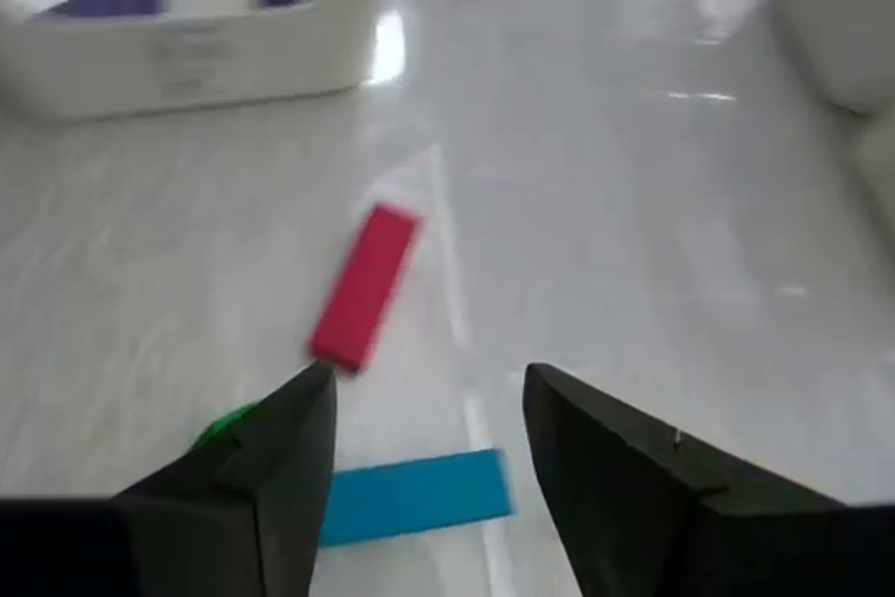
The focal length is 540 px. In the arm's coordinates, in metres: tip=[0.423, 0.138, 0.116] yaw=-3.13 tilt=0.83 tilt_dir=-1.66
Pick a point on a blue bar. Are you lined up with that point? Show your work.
Blue bar: at (413, 495)
Going straight down, the gripper lands at: (370, 470)
Offset right in the picture ≈ 0.016 m
Offset up in the picture ≈ -0.008 m
Picture right, in the arm's axes = (cos(yaw), sin(yaw)) = (cos(-3.13), sin(-3.13)) = (-1.000, -0.012)
Picture up, in the arm's axes = (-sin(yaw), cos(yaw)) = (0.012, -1.000)
Move = offset right * picture right + offset up * picture up = 0.016 * (-1.000, -0.012) + (-0.008) * (0.012, -1.000) = (-0.016, 0.008) m
Target = tip + move = (0.423, 0.138) + (-0.016, 0.008) = (0.407, 0.146) m
Distance to move = sqrt((-0.016)^2 + 0.008^2) = 0.018 m
Lined up (within 0.02 m)? 0.018 < 0.02, so yes
